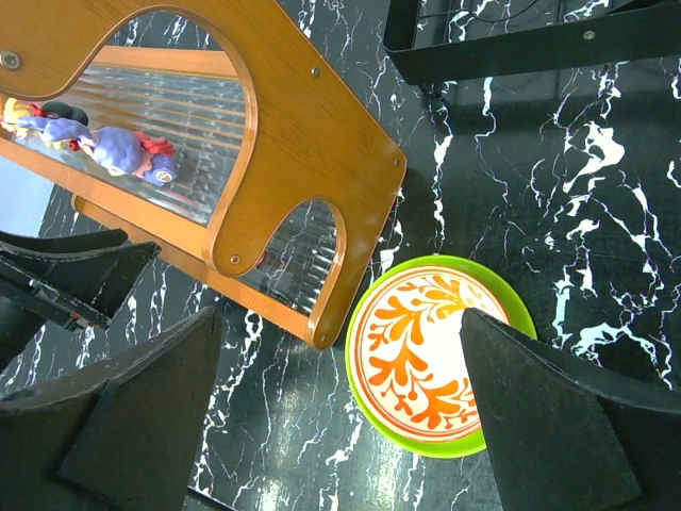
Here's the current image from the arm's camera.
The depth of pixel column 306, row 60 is 0.248 metres.
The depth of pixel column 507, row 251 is 0.325 metres.
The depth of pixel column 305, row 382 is 0.388 metres.
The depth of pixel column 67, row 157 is 0.400 metres.
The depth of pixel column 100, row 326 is 0.341 metres.
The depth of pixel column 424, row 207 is 0.370 metres.
